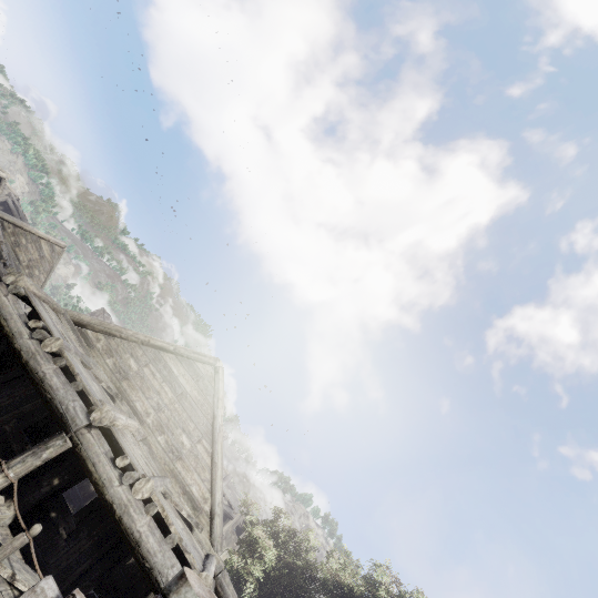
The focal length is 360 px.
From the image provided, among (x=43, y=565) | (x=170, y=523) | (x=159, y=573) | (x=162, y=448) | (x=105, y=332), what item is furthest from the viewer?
(x=105, y=332)

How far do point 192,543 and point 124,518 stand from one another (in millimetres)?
2055

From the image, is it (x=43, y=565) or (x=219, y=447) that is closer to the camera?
(x=43, y=565)

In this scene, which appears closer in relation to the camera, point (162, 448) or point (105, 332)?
point (162, 448)

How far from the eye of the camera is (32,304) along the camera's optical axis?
9599 mm

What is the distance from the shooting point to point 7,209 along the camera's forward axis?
141 ft

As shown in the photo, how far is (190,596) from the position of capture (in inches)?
140

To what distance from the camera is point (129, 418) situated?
32.3 feet

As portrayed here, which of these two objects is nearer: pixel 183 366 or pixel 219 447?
pixel 219 447

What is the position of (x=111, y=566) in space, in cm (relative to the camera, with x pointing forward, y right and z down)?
(898, -443, 635)

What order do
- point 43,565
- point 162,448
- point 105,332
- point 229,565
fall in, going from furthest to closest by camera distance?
point 229,565 → point 105,332 → point 162,448 → point 43,565

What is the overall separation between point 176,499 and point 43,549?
2.88m

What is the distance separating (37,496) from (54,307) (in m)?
5.12

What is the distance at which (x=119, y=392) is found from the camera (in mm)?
11263

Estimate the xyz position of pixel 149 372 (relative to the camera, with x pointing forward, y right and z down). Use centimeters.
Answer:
(1181, -477, 233)

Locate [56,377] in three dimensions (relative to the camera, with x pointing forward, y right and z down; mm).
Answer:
(8654, -5594, 1807)

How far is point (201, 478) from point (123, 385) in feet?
12.1

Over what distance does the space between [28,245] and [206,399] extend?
21.1 metres

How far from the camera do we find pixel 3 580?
706 cm

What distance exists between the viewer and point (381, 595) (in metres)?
16.4

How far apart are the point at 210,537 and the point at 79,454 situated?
4.22 m

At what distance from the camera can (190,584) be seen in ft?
11.9

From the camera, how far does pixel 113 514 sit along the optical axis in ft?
25.4
